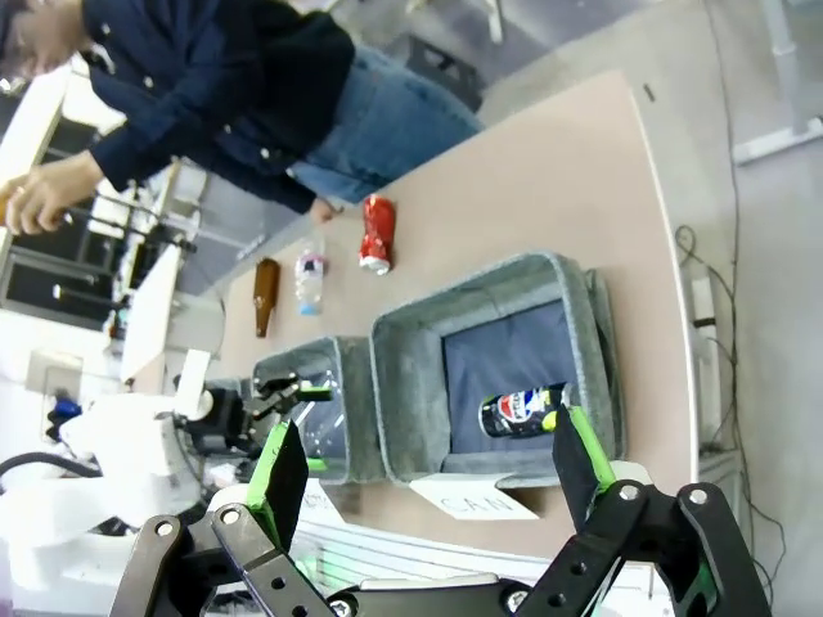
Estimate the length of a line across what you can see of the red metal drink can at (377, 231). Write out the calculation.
Physical span ≈ 13.3 cm
Edge pixels: (374, 271), (380, 195)
Span in pixels = √((380 - 374)² + (271 - 195)²) = 76 px
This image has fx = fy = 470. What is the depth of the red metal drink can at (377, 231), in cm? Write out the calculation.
Depth = focal length · physical span / span in pixels = 470 · 13.3 / 76 = 82.2 cm
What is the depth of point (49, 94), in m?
4.159
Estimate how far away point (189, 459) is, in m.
0.485
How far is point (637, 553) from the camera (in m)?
0.092
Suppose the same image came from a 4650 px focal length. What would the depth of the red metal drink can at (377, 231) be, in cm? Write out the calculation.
Depth = focal length · physical span / span in pixels = 4650 · 13.3 / 76 = 813.8 cm
